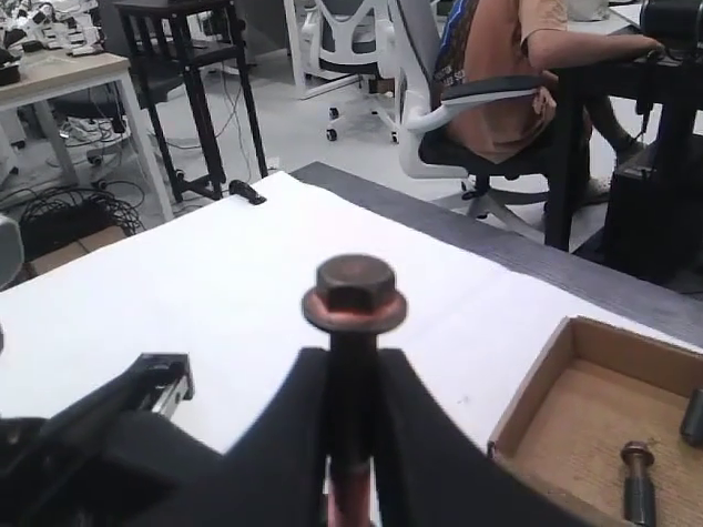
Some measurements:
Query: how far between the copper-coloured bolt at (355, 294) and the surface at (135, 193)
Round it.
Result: 264 centimeters
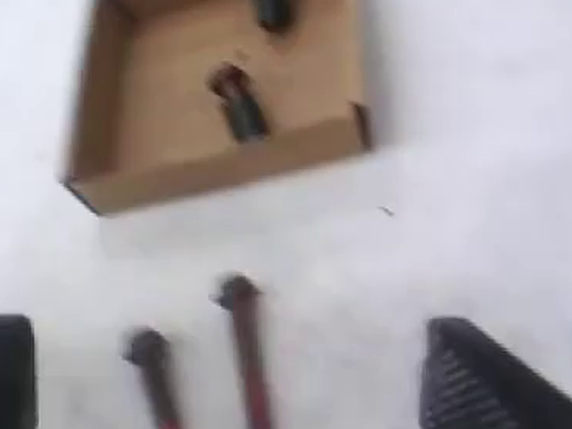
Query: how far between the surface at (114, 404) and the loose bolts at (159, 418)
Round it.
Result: 3 centimeters
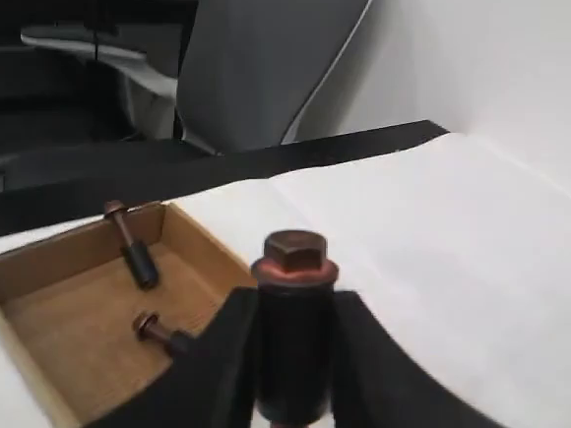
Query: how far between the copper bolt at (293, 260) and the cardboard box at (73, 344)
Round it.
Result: 28 centimeters
